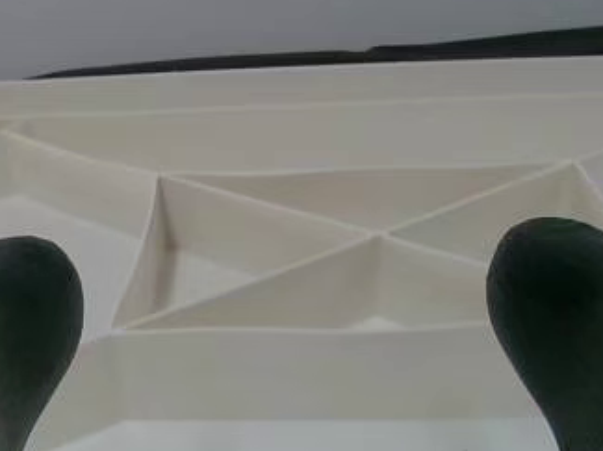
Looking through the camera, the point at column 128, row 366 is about 20 centimeters away.
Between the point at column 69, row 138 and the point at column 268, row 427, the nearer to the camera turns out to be the point at column 268, row 427.
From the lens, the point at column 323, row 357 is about 21 centimeters away.
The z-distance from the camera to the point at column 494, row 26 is 53 centimeters.
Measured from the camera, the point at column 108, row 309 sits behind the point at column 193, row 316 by 4 centimeters.
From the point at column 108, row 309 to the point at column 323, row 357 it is 9 centimeters.
